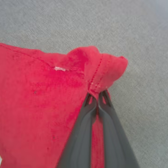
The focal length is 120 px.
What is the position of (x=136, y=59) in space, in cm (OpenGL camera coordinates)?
(9.4, 4.4, -19.3)

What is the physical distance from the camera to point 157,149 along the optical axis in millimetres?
178

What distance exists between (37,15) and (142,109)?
0.234 meters

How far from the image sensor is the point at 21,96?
168 millimetres

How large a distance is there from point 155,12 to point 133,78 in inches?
6.24

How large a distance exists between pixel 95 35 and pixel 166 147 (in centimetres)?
22.9

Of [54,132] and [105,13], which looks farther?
[105,13]

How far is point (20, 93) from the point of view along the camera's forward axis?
6.63 inches

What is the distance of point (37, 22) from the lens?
18.9 cm

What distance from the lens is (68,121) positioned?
16.3 centimetres

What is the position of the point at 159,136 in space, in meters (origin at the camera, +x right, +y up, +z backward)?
(0.129, -0.090, -0.180)

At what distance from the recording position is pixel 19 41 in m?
0.184

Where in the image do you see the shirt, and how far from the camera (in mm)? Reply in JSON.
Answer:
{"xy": [16, 93], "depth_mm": 168}

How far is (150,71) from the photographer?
192mm

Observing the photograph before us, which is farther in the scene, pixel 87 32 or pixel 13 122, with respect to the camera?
pixel 87 32

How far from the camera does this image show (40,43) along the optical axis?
0.185 m

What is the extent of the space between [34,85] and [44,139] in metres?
0.076
